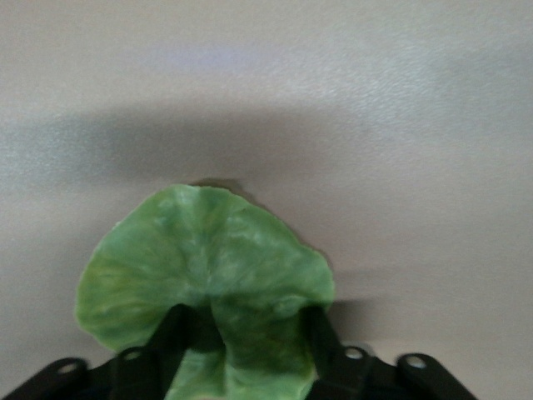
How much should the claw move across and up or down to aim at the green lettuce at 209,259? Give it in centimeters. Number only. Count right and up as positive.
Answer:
-1.3, +4.0
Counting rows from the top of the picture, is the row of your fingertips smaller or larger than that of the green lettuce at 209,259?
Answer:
larger
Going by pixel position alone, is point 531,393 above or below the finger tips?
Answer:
below
